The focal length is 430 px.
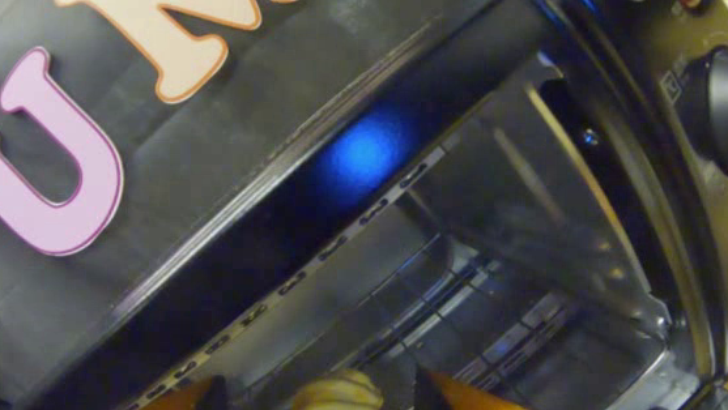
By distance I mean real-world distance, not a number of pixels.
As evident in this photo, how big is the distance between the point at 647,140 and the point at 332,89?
49.2cm

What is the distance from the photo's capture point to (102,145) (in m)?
0.501

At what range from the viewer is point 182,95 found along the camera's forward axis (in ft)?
1.640

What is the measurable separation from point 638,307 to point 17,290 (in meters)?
0.811

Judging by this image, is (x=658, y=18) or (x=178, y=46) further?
(x=178, y=46)

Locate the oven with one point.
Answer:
[526, 248]

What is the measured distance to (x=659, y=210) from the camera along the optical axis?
0.291 feet

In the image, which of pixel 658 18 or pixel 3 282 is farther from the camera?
pixel 3 282

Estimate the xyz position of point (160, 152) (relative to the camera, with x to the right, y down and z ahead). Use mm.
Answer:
(-267, -82, 516)

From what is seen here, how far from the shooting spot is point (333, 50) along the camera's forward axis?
51.8 centimetres

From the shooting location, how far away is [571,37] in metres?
0.071

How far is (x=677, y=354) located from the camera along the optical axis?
0.385 feet

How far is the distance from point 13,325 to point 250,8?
733 mm

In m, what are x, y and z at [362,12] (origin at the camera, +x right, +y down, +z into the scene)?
(0.003, -0.291, 0.512)

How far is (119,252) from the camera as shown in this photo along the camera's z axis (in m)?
0.549

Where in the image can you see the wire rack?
[475,327]

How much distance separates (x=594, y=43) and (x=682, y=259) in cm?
7.1

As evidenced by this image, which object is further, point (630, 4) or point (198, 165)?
point (198, 165)

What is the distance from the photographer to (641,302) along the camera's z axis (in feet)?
0.427
